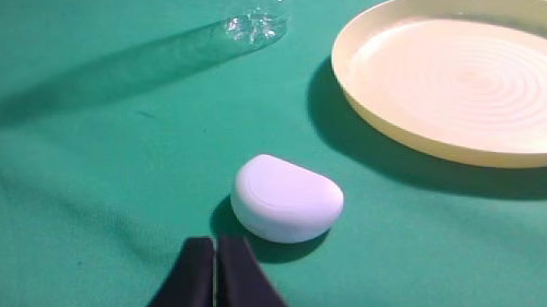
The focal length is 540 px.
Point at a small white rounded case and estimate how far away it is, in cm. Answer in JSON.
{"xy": [285, 198], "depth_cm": 27.1}
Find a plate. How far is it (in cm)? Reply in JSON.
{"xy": [460, 77], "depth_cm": 36.1}
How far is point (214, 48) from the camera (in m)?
0.44
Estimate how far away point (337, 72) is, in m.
0.36
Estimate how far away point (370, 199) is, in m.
0.30
